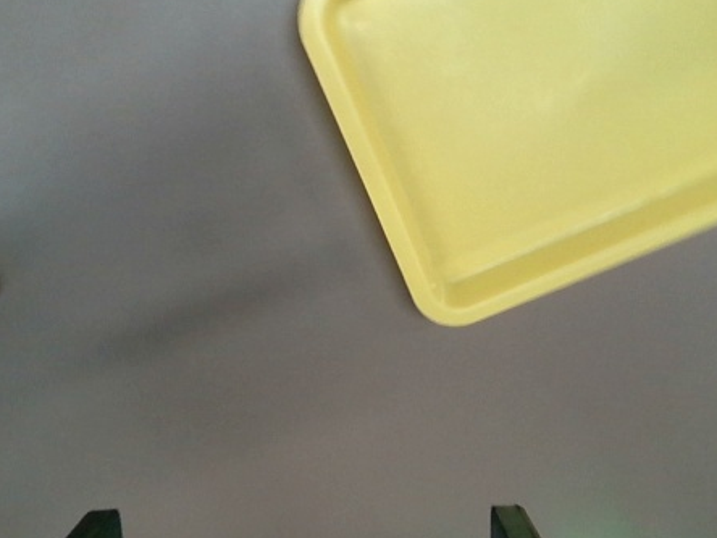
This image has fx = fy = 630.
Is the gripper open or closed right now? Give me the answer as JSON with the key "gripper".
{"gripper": "open"}
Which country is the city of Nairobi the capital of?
Kenya
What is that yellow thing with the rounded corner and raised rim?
A shallow tray
How far is the yellow tray at column 588, row 78 from me, looking through this camera?
17.1 inches
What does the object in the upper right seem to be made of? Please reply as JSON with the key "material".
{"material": "plastic"}
the depth at pixel column 36, row 451?
20.1 inches
